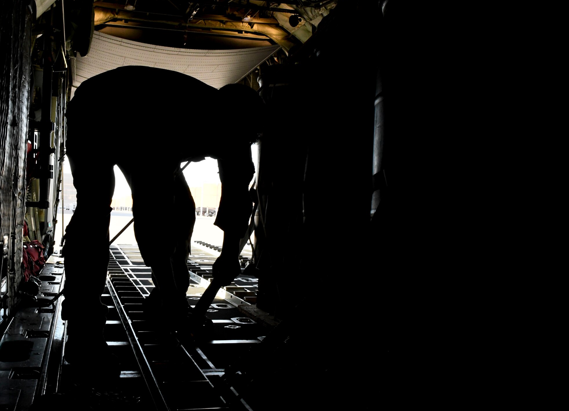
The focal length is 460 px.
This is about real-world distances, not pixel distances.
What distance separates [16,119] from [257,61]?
7.53 m

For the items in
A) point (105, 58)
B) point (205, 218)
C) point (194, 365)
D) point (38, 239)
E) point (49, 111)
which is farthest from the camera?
point (205, 218)

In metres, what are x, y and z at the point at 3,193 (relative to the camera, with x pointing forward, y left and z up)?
(2.77, 1.68, 0.07)

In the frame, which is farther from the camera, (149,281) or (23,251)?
(149,281)

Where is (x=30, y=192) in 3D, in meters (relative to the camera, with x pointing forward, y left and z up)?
(7.24, 3.97, 0.21)

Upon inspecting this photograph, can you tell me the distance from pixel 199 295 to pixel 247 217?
8.19ft

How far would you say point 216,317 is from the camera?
3.54 meters

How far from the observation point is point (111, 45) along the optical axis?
27.2 feet

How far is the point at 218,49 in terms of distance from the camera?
10.1m

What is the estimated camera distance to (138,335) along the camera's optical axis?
274cm

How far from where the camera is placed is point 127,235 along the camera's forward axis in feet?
51.7

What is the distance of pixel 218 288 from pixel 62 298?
7.12 ft

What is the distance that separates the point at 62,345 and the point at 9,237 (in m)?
0.92

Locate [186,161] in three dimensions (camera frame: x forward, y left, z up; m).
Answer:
(2.65, 0.56, 0.25)

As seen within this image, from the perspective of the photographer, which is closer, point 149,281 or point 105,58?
point 149,281

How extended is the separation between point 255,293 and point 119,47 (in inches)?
231

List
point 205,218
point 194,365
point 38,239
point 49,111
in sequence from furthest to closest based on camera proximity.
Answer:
1. point 205,218
2. point 38,239
3. point 49,111
4. point 194,365

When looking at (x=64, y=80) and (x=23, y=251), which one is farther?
(x=64, y=80)

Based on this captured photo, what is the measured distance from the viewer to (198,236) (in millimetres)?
16082

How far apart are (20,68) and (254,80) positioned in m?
8.66

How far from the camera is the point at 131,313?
3.36 metres

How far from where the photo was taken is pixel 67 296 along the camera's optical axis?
2130 millimetres

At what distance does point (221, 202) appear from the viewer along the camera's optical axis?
244 cm
